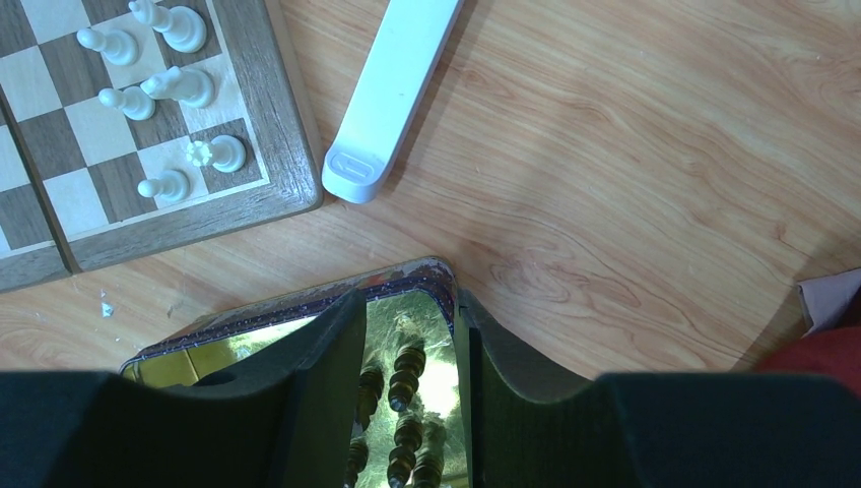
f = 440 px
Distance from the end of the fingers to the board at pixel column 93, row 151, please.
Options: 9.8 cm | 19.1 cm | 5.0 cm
19.1 cm
